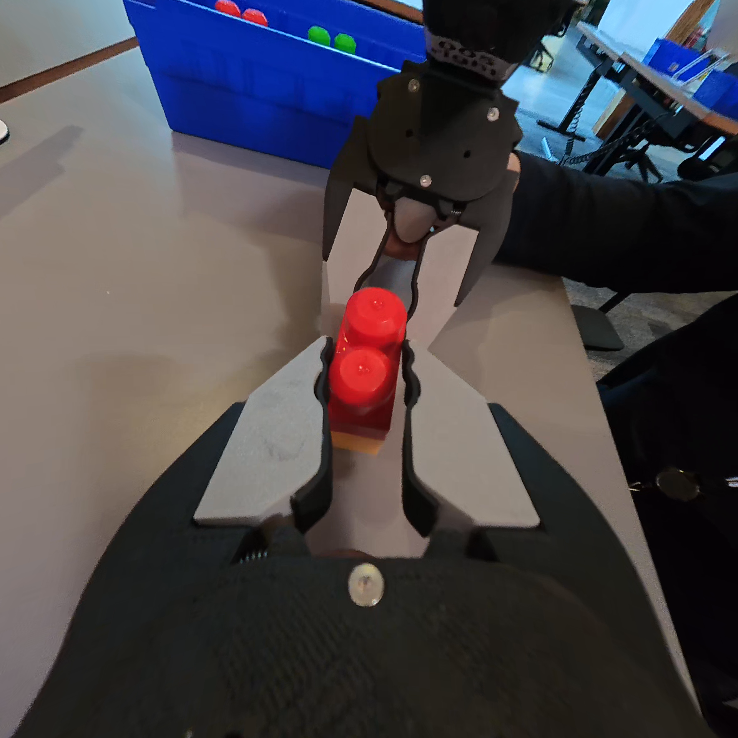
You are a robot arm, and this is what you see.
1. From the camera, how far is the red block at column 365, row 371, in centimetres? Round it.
Around 12 cm.
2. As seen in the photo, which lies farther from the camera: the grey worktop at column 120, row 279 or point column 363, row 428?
The grey worktop at column 120, row 279.
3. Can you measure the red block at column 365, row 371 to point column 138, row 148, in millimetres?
Around 355 mm.
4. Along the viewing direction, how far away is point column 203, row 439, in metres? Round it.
Around 0.08 m.
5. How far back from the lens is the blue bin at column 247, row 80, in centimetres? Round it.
Around 28 cm.
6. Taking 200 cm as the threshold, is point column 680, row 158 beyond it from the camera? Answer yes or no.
Yes.
